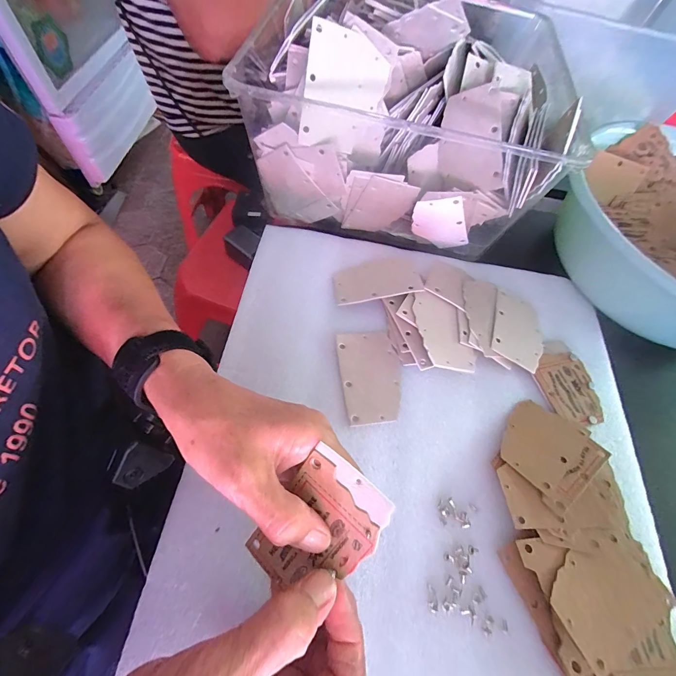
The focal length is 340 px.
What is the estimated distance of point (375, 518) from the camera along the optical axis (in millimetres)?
176

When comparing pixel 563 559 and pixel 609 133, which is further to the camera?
pixel 609 133

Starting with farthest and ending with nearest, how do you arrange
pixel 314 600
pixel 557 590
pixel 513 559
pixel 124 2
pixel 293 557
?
pixel 124 2, pixel 513 559, pixel 557 590, pixel 293 557, pixel 314 600

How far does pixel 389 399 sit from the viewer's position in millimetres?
293

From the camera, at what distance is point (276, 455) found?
0.182 m

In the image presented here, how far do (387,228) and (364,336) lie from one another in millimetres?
151

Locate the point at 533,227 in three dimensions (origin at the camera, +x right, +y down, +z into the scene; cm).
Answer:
(25.7, -14.6, 44.4)

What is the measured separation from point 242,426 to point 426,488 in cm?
16.0

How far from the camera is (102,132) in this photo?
1.434 metres

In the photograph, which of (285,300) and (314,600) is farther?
(285,300)

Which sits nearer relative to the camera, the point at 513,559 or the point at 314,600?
the point at 314,600

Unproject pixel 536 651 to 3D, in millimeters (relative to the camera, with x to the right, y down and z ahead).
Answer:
(131, 207, 223)

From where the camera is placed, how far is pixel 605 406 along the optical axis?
1.033 feet

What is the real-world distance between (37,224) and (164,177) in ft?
4.915

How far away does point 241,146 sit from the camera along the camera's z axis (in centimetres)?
75.7

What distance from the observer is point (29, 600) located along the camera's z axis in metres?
0.229

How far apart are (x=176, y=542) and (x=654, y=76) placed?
0.940 metres

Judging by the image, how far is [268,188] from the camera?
1.167ft

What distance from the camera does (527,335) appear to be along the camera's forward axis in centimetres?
33.5

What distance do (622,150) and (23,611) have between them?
0.711 meters

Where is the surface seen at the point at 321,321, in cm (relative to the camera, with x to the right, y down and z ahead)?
(-1.6, -1.5, 32.0)

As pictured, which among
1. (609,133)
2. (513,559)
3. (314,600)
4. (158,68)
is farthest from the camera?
(158,68)

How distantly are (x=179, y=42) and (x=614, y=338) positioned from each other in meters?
0.860
